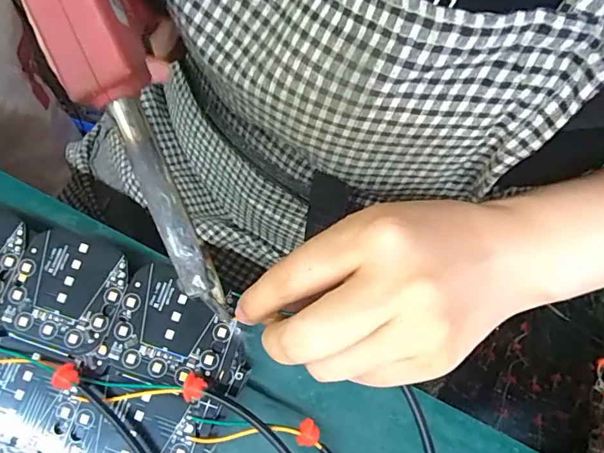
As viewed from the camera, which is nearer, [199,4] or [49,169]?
[199,4]

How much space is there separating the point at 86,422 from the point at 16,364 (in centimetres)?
4.2

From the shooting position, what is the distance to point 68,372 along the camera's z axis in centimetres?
18.4

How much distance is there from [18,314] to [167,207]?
9.4cm

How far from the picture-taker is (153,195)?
178mm

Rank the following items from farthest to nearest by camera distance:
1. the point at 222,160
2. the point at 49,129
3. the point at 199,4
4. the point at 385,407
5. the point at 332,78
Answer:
the point at 49,129
the point at 222,160
the point at 385,407
the point at 199,4
the point at 332,78

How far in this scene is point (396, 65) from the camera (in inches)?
6.41

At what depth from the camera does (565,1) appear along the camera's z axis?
0.15 metres

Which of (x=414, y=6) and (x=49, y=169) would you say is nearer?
(x=414, y=6)

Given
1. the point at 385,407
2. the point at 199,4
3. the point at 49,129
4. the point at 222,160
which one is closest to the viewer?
the point at 199,4

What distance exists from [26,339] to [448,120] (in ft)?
0.66

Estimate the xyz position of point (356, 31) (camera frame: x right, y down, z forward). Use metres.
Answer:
(0.017, -0.066, 0.167)

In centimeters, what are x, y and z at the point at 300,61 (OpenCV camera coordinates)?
(-0.2, -6.1, 18.0)

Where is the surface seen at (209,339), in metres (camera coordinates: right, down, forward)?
(-0.043, 0.052, 0.205)

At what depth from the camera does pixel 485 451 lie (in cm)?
22.0

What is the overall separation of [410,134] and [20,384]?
19.7cm

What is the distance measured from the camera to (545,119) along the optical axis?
17.5 cm

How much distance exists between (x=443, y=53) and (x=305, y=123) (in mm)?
60

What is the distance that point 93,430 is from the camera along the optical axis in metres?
0.19

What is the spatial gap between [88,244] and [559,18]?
0.20 m

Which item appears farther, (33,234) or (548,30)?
(33,234)

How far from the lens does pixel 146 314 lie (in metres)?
0.21

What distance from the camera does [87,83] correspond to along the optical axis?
0.538 feet
